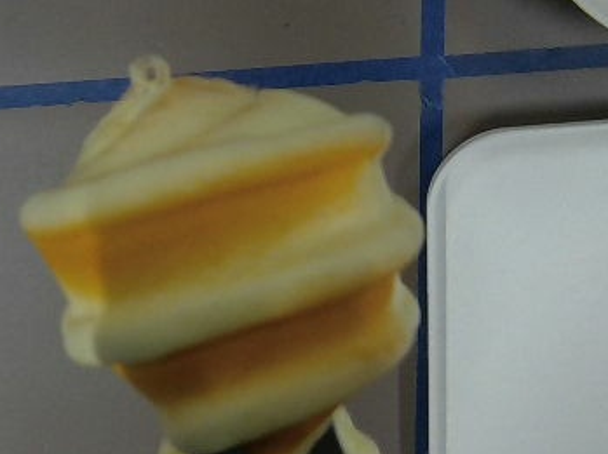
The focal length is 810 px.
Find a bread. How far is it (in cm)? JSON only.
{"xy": [230, 258], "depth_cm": 11.3}
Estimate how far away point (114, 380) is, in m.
0.39
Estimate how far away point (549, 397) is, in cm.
39.3
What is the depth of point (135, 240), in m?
0.11
